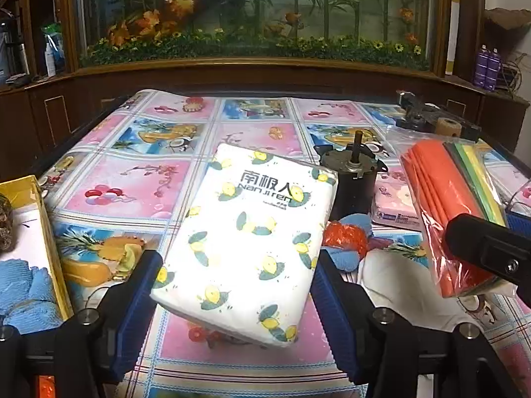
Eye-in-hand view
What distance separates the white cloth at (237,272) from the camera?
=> 101 mm
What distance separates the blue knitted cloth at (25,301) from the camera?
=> 154 mm
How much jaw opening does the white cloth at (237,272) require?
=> 50 mm
